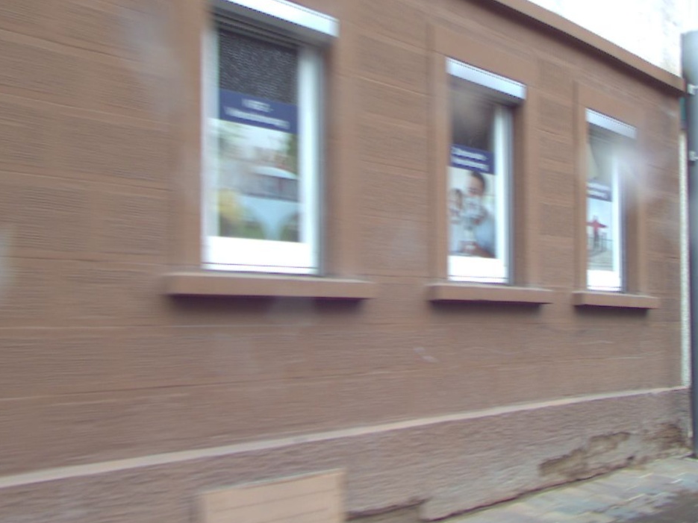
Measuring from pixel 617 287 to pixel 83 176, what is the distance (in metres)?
4.94

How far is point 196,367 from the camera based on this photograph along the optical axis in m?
3.58

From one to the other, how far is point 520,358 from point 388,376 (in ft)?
4.55

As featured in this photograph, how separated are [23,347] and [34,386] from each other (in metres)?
0.17

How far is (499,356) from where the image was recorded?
5241mm

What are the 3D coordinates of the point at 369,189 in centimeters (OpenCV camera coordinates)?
(12, -41, 444)

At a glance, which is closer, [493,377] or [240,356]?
[240,356]

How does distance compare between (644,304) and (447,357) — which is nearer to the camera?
(447,357)

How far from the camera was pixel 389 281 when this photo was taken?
452 centimetres

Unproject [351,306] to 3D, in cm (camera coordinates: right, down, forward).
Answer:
(2, 25, 429)

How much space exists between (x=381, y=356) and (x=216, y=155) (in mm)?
1503

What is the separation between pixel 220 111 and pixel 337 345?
1.40 metres

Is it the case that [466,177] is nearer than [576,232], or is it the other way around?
[466,177]

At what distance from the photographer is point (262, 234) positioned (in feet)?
13.5

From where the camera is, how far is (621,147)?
6.83 meters

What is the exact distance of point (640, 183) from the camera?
6763mm

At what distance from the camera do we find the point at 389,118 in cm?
460

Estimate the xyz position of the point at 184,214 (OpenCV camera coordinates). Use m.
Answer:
(-0.80, -0.22, 3.59)

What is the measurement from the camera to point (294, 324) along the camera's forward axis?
13.2 feet

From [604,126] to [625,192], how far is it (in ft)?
2.47

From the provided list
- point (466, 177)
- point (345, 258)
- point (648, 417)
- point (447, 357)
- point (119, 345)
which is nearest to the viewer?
point (119, 345)

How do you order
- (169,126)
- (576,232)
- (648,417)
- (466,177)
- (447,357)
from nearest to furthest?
(169,126) → (447,357) → (466,177) → (576,232) → (648,417)

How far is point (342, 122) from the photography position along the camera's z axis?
4.29 metres
